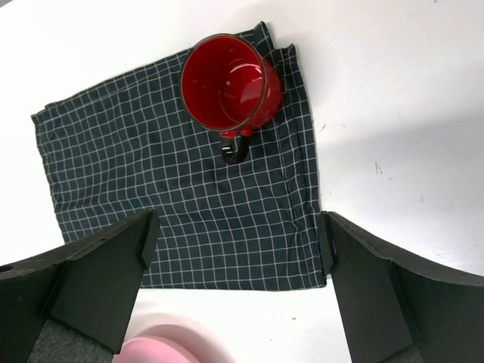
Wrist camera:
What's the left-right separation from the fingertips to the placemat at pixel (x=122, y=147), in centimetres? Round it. left: 17
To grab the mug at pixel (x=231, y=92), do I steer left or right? left
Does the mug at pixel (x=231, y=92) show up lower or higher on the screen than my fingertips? Higher
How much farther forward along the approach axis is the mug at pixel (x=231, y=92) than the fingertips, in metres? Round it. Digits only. 0.23
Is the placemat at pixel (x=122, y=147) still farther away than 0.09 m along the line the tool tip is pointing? Yes
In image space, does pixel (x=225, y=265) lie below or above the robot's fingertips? Below
